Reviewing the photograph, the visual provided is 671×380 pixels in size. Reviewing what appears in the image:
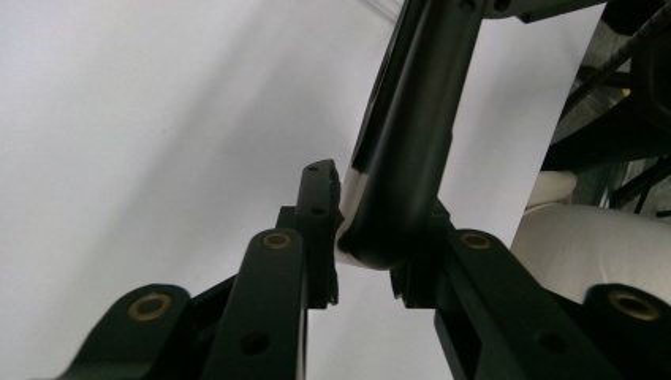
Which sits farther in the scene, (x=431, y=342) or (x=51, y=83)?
(x=431, y=342)

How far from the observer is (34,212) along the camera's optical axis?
185mm

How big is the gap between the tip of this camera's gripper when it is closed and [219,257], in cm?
13.5

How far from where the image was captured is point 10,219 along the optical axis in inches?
7.16

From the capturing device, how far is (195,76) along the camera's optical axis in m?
0.22

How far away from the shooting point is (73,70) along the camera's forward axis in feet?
0.65

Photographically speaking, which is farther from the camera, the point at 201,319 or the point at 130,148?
the point at 130,148

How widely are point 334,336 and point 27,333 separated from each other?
17.0 cm

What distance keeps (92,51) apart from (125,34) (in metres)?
0.02

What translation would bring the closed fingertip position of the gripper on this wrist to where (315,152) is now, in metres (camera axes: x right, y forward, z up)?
(-0.024, 0.125, 0.028)

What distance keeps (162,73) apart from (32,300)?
14.4 centimetres

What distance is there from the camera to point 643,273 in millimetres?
280

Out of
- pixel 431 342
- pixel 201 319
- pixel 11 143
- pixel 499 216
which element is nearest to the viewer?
pixel 201 319

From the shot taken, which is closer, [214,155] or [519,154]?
[214,155]

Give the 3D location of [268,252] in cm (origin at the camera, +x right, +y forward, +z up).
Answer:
(-1.4, 7.0, -1.3)

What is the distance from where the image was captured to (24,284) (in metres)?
0.18

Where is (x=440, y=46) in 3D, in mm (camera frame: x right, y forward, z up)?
(22, 73, 31)

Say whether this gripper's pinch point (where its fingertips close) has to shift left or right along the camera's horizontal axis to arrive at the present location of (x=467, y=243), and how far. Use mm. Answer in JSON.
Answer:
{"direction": "right", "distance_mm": 18}

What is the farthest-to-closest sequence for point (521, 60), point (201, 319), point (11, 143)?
point (521, 60) → point (11, 143) → point (201, 319)

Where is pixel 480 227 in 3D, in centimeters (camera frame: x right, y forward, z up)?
(11.4, 27.1, -2.9)

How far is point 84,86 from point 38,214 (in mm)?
76

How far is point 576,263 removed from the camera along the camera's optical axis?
0.29 meters

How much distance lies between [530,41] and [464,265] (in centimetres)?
31.9

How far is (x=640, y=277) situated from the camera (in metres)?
0.28

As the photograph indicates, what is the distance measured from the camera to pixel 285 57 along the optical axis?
23.6 centimetres

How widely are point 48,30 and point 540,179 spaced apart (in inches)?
17.24

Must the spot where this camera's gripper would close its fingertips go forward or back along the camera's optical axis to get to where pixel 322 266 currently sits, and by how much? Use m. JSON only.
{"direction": "back", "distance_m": 0.030}
